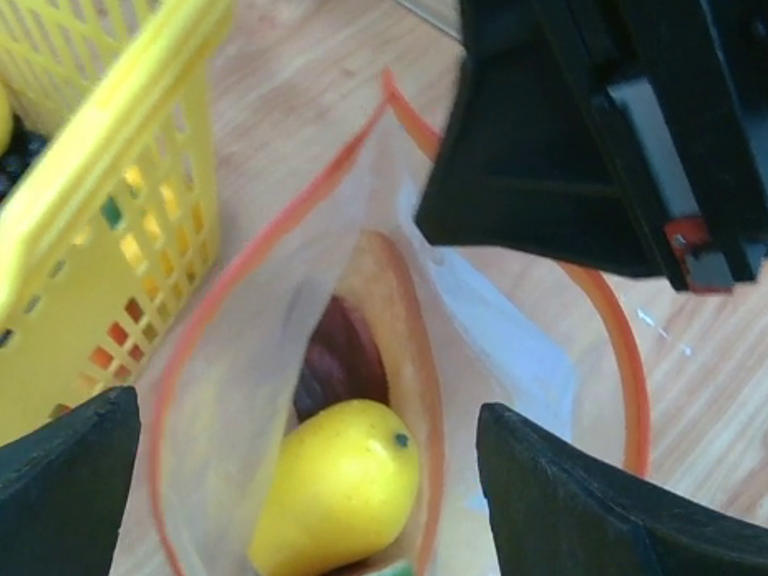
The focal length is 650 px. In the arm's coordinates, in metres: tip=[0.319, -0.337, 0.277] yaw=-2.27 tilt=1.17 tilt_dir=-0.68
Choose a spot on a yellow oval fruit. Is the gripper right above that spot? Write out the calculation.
Yellow oval fruit: at (340, 497)
Where the gripper would land: (324, 466)
Gap right in the image ≈ 0.007 m
Gap up in the image ≈ -0.013 m
Image right, in the arm's axes = (cos(yaw), sin(yaw)) = (cos(-2.27), sin(-2.27)) = (-0.644, -0.765)
Image up, in the arm's axes = (-sin(yaw), cos(yaw)) = (0.765, -0.644)
Move = gap right × image right + gap up × image up = 0.007 × (-0.644, -0.765) + (-0.013) × (0.765, -0.644) = (-0.014, 0.003) m
Goal = tip + move = (0.319, -0.337) + (-0.014, 0.003) = (0.305, -0.334) m
Length of the move = √((-0.014)² + 0.003²) = 0.014 m
Lined up (within 0.02 m)? 0.014 < 0.02, so yes
